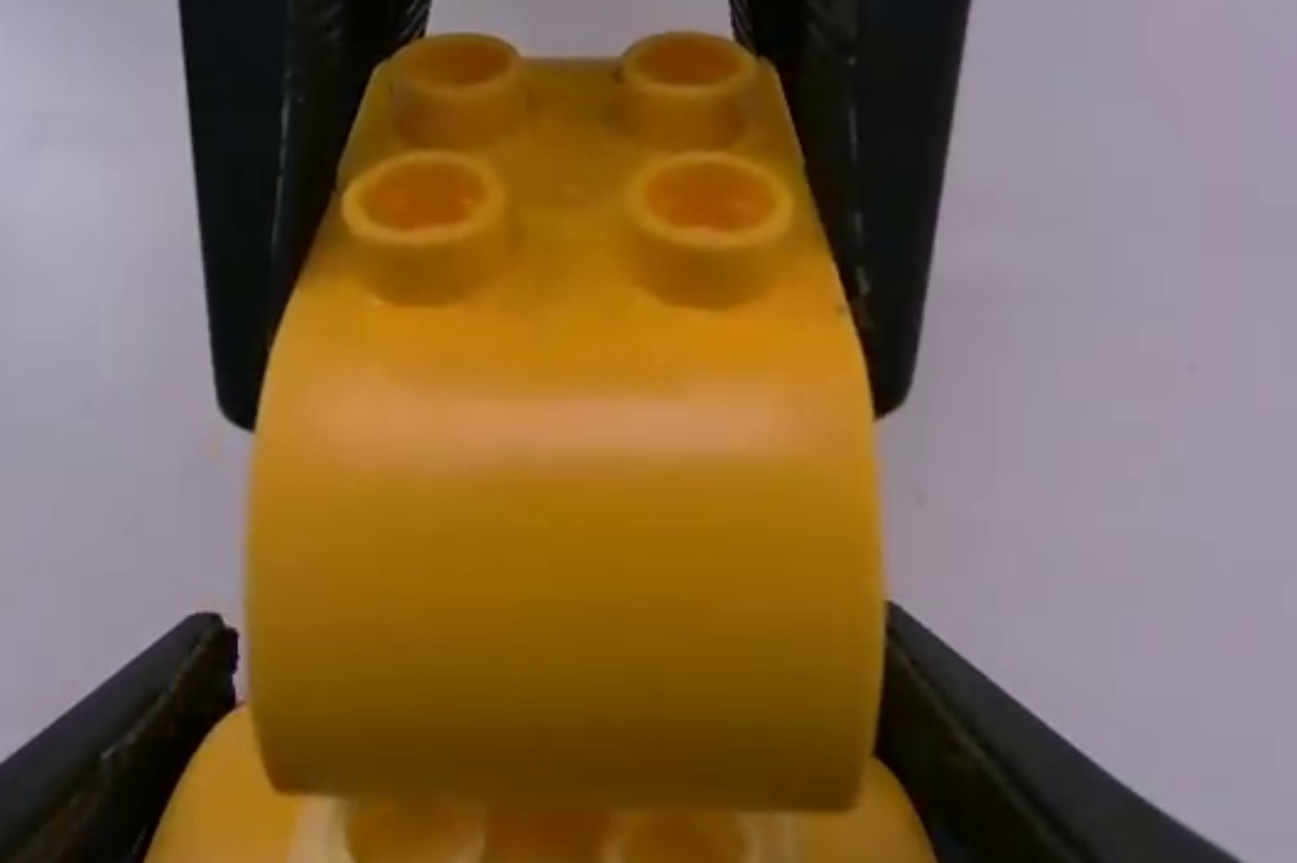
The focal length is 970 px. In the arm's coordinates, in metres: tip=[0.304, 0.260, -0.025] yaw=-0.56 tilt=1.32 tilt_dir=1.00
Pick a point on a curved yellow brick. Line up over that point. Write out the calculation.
Curved yellow brick: at (557, 550)
Where the gripper would land: (542, 665)
Offset right in the image ~ -0.002 m
Offset up in the image ~ -0.020 m (measured parallel to the ground, though from here the point appears above the landing spot)
Image right, in the arm's axes = (cos(yaw), sin(yaw)) = (cos(-0.56), sin(-0.56)) = (0.847, -0.531)
Image up, in the arm's axes = (-sin(yaw), cos(yaw)) = (0.531, 0.847)
Move = offset right * image right + offset up * image up = -0.002 * (0.847, -0.531) + (-0.020) * (0.531, 0.847) = (-0.012, -0.016) m
New position = tip + move = (0.304, 0.260) + (-0.012, -0.016) = (0.292, 0.244) m
Length of the move = sqrt((-0.012)**2 + (-0.016)**2) = 0.02000 m
Lined up before moving (within 0.02 m)? 0.02000 >= 0.02, so no
